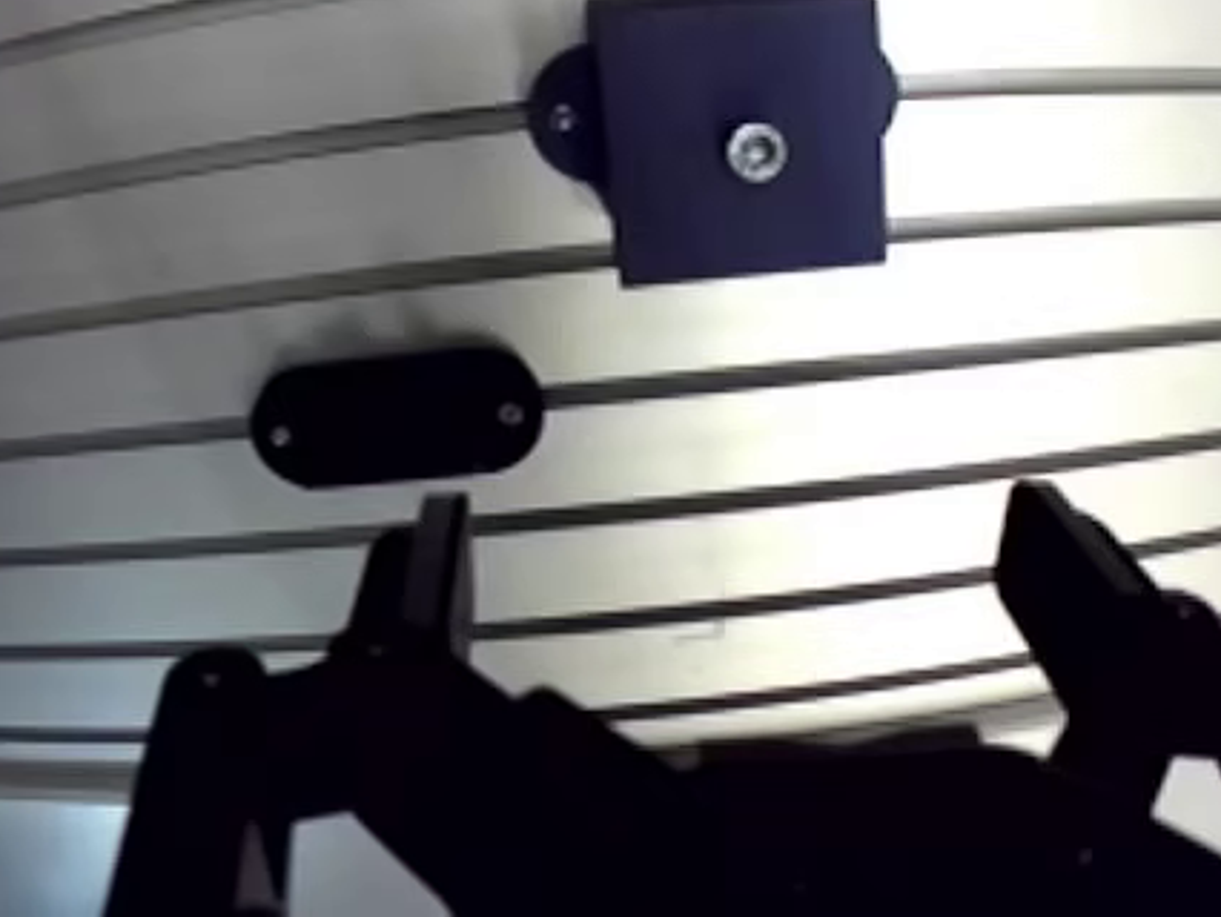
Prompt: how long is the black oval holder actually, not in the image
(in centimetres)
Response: 10.5

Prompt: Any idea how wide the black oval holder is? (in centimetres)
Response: 4.6

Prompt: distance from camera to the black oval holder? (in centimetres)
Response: 37.4

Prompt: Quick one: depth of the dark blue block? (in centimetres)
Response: 27.6

